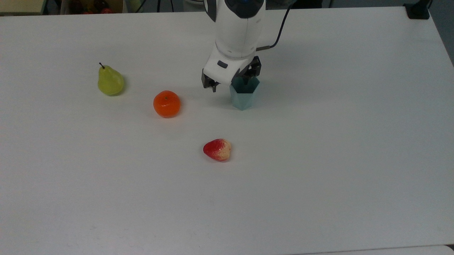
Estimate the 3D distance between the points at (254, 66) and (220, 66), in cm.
15.5
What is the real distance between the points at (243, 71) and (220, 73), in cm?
9.5
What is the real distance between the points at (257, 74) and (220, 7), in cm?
29.6
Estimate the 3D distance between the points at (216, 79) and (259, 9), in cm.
17.2
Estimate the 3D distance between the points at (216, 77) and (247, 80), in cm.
19.9
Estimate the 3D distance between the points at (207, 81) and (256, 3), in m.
0.278
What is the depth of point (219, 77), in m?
0.641
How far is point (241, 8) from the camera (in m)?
0.517
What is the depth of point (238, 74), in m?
0.717
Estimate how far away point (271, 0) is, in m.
0.608
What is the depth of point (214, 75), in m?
0.642
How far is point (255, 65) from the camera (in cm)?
76.4
